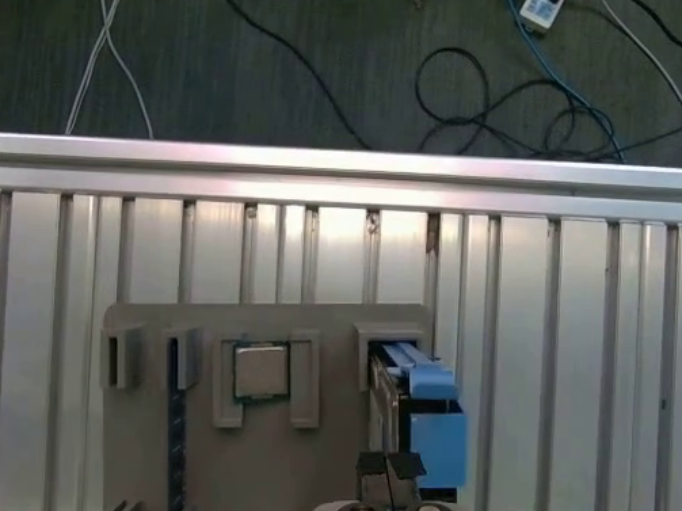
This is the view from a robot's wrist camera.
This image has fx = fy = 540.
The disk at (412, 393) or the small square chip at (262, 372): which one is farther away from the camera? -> the small square chip
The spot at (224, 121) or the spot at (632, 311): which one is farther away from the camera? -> the spot at (224, 121)
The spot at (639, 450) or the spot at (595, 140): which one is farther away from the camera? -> the spot at (595, 140)
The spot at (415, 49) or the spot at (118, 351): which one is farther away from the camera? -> the spot at (415, 49)
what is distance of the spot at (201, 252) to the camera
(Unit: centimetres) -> 35.3cm
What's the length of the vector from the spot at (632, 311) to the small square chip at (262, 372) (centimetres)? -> 24.6cm
